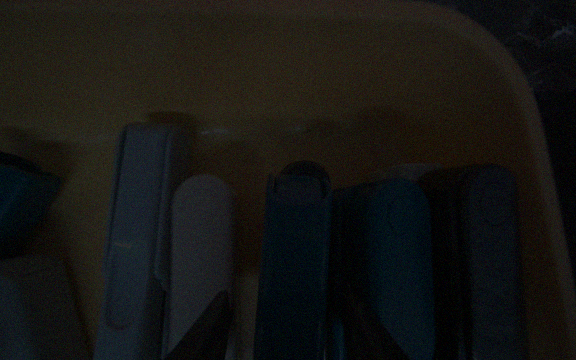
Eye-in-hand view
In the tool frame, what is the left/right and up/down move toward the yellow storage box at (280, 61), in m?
0.003 m to the left and 0.093 m up
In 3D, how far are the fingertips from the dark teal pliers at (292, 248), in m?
around 0.032 m
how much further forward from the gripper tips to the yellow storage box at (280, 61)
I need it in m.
around 0.040 m
